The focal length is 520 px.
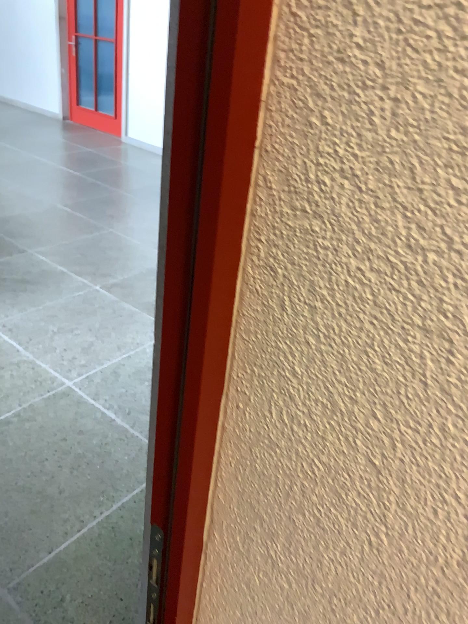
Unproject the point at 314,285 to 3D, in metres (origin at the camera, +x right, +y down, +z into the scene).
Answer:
(0.05, -0.01, 0.33)

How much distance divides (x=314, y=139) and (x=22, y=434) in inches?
82.3

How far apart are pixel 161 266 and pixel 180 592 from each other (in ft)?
1.06

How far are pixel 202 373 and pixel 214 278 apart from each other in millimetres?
87

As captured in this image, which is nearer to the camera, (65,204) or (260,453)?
(260,453)

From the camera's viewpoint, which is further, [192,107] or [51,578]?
[51,578]

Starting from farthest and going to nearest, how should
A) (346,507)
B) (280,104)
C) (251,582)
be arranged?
(251,582) → (346,507) → (280,104)

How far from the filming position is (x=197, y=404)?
418mm

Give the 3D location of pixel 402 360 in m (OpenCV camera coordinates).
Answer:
(0.10, 0.03, 0.30)

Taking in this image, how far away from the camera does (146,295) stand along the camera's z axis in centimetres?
325

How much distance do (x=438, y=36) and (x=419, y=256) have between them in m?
0.10

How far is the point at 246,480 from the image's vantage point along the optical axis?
0.44m

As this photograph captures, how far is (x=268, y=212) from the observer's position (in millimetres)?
335

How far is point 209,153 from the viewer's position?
0.31m

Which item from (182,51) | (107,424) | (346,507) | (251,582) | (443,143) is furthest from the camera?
(107,424)

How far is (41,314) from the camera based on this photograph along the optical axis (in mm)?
2887

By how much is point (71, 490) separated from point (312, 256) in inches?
71.1

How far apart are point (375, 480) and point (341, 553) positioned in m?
0.08

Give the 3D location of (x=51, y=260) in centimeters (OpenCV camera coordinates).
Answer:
(-121, -30, 348)

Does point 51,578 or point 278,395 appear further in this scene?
point 51,578

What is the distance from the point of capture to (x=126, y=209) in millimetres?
4457

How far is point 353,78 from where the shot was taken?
27cm

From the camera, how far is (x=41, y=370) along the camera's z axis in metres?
2.45
